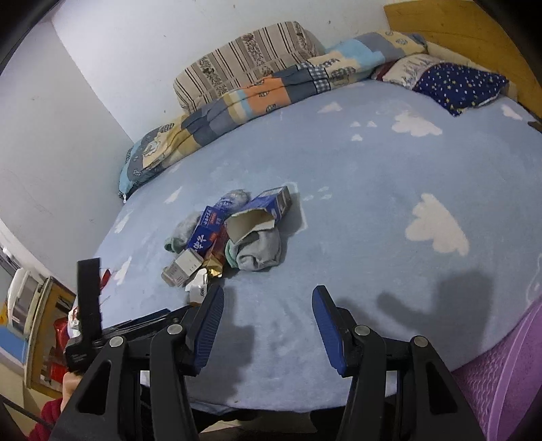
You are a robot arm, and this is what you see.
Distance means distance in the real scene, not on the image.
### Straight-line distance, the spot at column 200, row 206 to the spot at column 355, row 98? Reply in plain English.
Straight-line distance, the spot at column 200, row 206 to the spot at column 355, row 98: 59.5 cm.

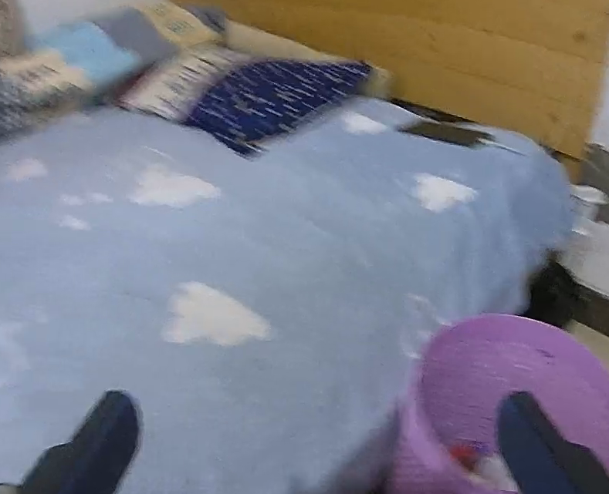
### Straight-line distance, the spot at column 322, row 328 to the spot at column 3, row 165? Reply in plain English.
Straight-line distance, the spot at column 322, row 328 to the spot at column 3, row 165: 68.6 cm.

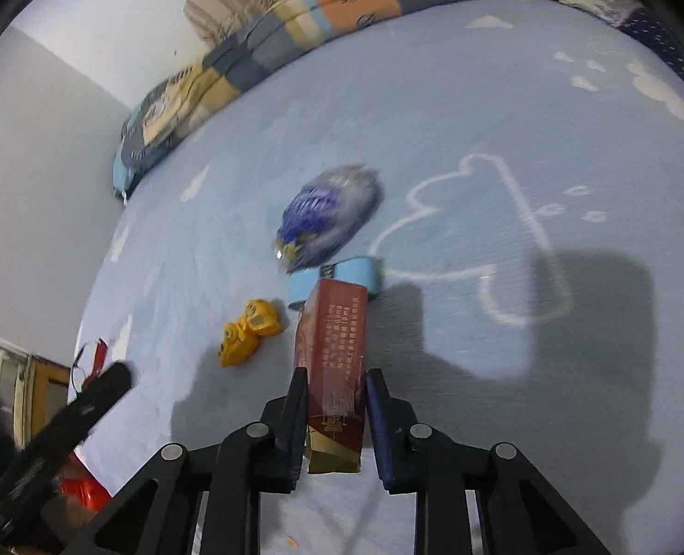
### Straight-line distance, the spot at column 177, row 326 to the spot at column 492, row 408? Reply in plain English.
Straight-line distance, the spot at column 177, row 326 to the spot at column 492, row 408: 28.0 cm.

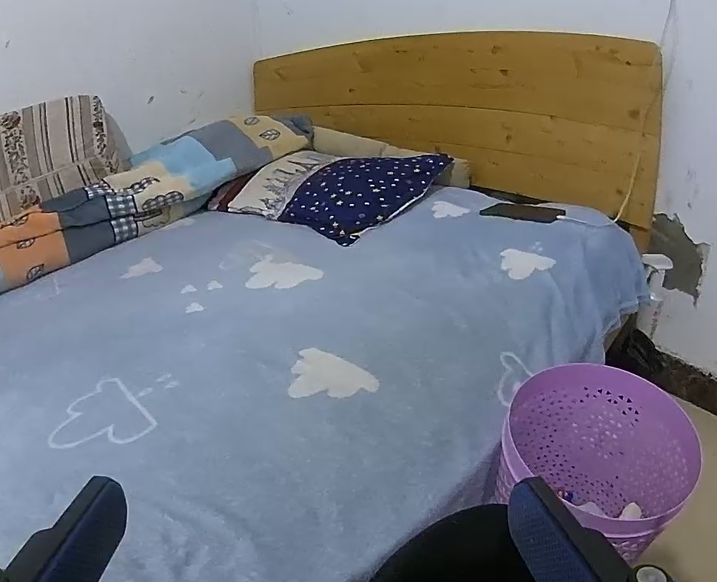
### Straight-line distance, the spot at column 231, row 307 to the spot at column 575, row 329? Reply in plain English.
Straight-line distance, the spot at column 231, row 307 to the spot at column 575, row 329: 47.0 cm.

